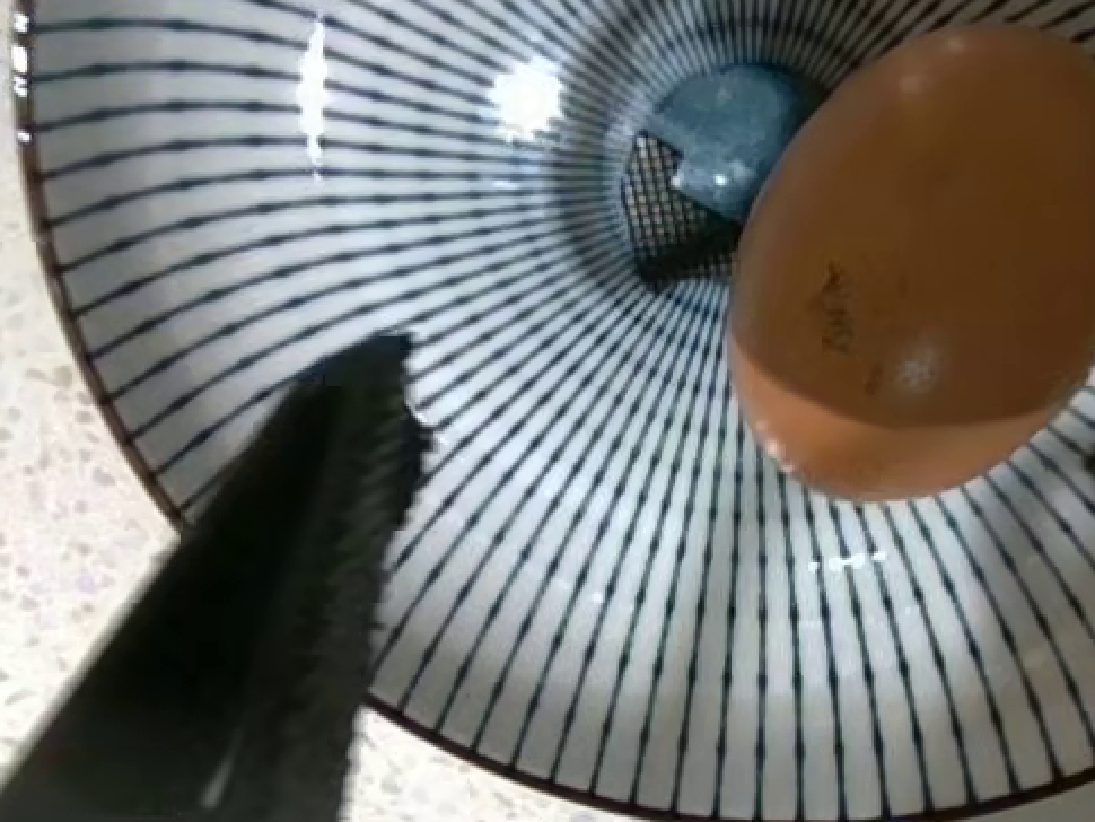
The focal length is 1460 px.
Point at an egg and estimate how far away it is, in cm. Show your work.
Location: (940, 231)
Edge pixels: (829, 490), (1039, 32)
Apparent span = √((1039 − 829)² + (490 − 32)²) = 504 px
Real span ≈ 5.5 cm
Distance = focal length × real span ÷ apparent span = 1460 × 5.5 ÷ 504 = 15.9 cm
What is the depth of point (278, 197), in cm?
20.1
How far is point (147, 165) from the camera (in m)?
0.19
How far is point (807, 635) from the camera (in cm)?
21.6
